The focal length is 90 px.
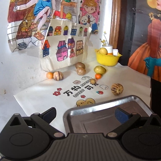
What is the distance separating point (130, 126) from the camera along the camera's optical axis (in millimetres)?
64

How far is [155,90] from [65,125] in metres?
1.027

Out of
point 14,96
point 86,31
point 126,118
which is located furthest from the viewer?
point 86,31

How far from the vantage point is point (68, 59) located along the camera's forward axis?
1.715 ft

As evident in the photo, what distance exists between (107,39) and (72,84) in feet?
1.819

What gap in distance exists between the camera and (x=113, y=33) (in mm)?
677

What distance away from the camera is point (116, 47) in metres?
0.725

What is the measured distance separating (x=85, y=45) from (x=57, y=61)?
250 millimetres

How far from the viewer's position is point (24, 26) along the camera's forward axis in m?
0.268

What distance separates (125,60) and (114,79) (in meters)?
0.551

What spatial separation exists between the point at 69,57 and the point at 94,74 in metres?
0.178

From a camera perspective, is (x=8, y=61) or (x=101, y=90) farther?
(x=101, y=90)

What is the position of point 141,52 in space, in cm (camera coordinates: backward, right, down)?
(-76.1, 61.5, -29.9)

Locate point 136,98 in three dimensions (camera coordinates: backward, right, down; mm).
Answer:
(-321, 230, 72)

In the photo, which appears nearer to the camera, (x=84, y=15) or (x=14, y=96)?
(x=14, y=96)

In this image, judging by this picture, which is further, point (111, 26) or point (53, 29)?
point (111, 26)

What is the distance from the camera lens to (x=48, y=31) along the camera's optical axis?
0.357m

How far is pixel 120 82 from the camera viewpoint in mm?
475

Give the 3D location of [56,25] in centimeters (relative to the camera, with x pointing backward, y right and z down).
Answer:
(-37.2, -11.6, -26.4)

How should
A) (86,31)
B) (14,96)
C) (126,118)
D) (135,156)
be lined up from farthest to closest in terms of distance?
(86,31), (14,96), (126,118), (135,156)

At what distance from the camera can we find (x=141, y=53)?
76.6 centimetres

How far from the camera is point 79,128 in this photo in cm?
22.6

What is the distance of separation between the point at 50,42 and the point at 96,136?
43.5 centimetres
